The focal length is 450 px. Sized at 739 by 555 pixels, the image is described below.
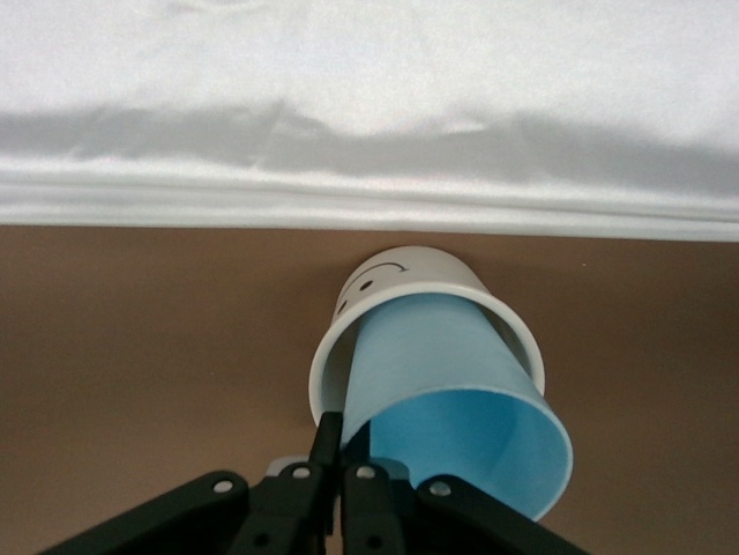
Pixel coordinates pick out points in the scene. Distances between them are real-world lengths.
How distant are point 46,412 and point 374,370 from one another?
0.832 ft

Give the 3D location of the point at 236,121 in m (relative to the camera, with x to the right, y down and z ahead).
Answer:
(-0.068, -0.080, 0.221)

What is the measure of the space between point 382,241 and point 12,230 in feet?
0.674

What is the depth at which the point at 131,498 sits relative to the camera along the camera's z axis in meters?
0.303

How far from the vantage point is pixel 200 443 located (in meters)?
0.288

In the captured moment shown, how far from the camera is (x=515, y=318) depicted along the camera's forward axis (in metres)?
0.175

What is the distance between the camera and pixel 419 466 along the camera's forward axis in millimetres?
178

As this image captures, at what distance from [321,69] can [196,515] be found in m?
0.194

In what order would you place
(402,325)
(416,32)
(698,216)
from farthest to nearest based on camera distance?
(698,216), (416,32), (402,325)

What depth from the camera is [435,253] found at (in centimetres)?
23.1

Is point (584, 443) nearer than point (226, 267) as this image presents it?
No

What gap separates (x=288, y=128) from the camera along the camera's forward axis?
22.1 centimetres

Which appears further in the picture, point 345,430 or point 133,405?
point 133,405

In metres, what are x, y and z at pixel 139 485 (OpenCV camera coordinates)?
(-0.158, 0.136, 0.299)

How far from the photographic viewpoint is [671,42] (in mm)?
212

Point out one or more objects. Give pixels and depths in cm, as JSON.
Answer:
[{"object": "blue cup", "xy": [450, 387], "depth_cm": 12.3}, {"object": "white mug", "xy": [398, 276], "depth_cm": 18.6}]

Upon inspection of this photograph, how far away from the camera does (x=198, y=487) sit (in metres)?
0.110

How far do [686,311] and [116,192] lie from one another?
32.0 centimetres
